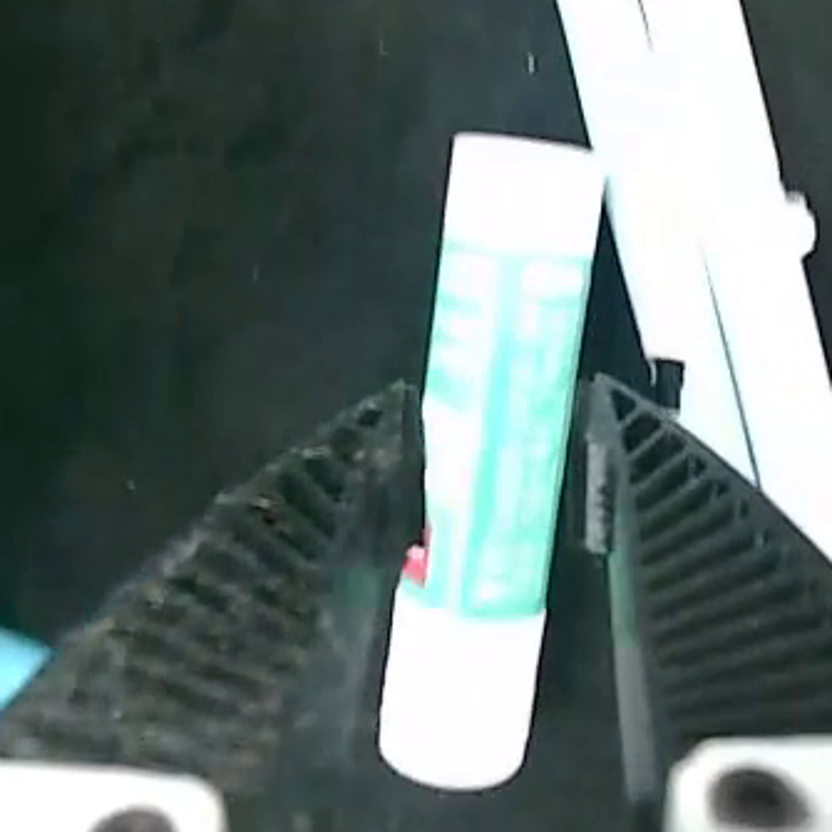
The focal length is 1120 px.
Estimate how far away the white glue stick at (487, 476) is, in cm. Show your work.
Real span: about 7.8 cm
Endpoints: (448, 788), (531, 140)
Span in pixels = sqrt((531 - 448)^2 + (788 - 140)^2) = 653 px
Depth = focal length * real span / span in pixels = 1120 * 7.8 / 653 = 13.4 cm
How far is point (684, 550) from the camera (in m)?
0.105
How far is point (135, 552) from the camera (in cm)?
16.3
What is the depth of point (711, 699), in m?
0.088
